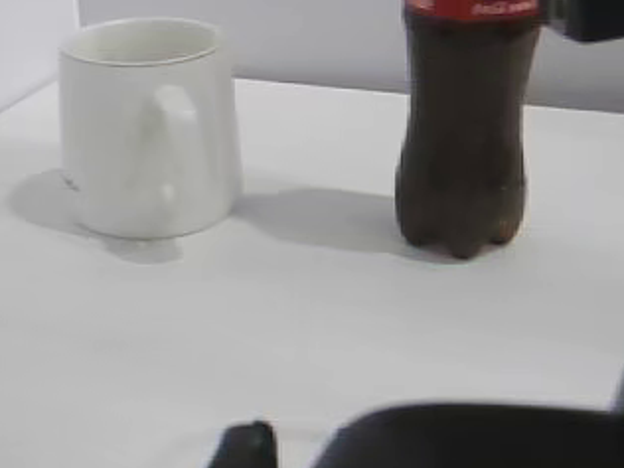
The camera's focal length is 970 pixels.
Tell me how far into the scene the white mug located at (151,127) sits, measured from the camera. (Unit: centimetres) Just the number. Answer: 44.5
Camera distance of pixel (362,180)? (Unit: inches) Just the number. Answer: 21.4
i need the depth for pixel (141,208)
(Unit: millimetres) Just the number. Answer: 466
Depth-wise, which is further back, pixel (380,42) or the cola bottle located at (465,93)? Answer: pixel (380,42)
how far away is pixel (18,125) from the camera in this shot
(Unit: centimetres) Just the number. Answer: 61.9
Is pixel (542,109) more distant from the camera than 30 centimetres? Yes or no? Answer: yes
